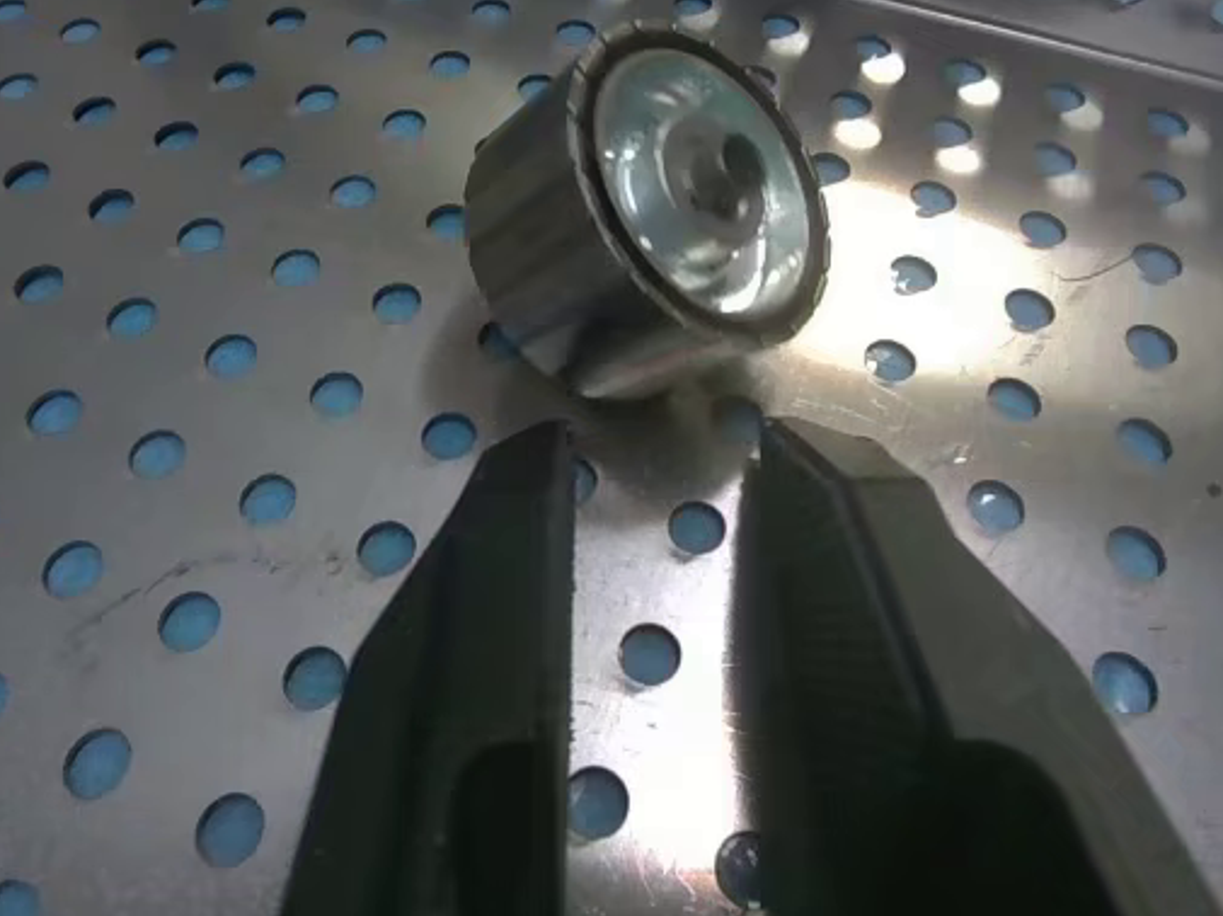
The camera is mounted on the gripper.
**Question:** will need to grip the shiny ribbed metal roller at (x=645, y=212), how wide is it
Report lengths in centimeters.
**Answer:** 4.0cm

